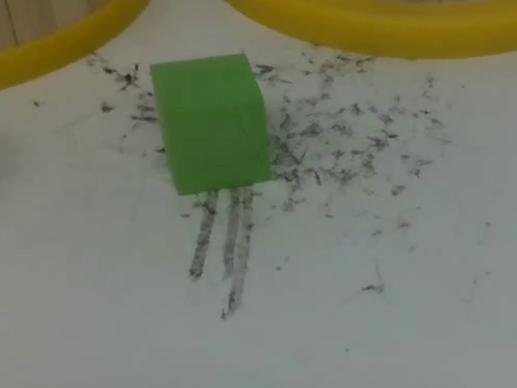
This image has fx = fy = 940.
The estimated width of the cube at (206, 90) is 3.6cm.
